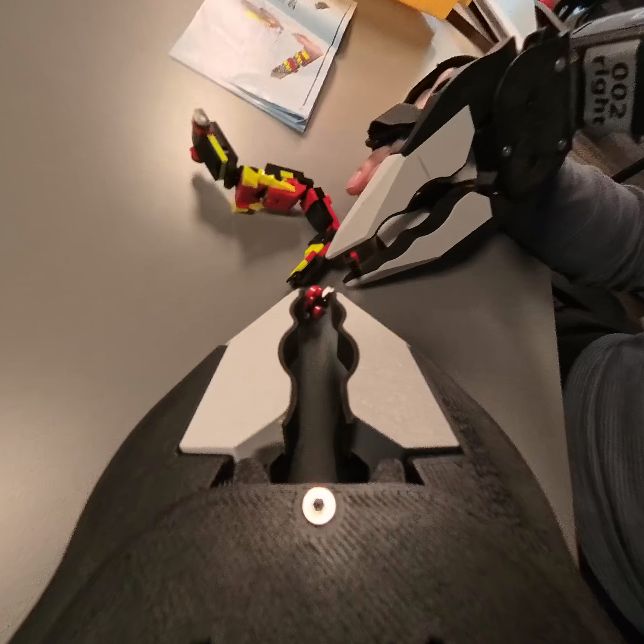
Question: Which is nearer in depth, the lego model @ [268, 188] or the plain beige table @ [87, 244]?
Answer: the plain beige table

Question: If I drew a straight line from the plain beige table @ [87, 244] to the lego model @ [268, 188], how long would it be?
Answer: roughly 0.096m

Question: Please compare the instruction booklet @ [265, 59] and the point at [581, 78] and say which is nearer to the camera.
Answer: the point at [581, 78]

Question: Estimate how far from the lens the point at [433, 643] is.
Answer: roughly 0.038m

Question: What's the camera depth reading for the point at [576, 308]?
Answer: roughly 0.444m

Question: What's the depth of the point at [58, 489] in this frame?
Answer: roughly 0.098m

